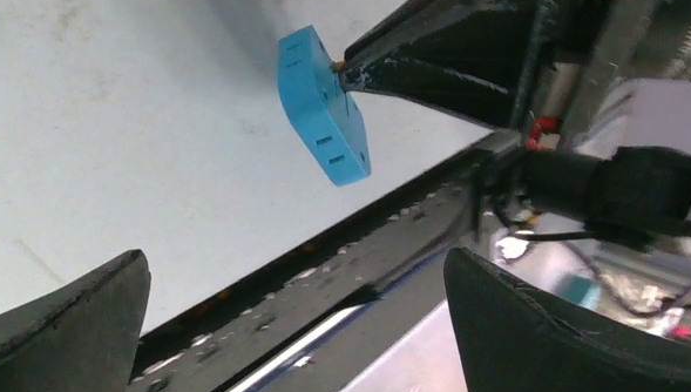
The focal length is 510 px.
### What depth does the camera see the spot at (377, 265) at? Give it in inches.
roughly 14.7 in

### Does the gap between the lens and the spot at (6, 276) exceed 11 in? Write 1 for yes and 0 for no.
0

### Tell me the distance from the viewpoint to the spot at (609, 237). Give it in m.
roughly 0.444 m

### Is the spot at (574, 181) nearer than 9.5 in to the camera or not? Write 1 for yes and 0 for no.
0

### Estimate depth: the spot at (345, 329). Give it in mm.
roughly 357 mm

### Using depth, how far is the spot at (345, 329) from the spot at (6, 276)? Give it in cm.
roughly 22.6 cm

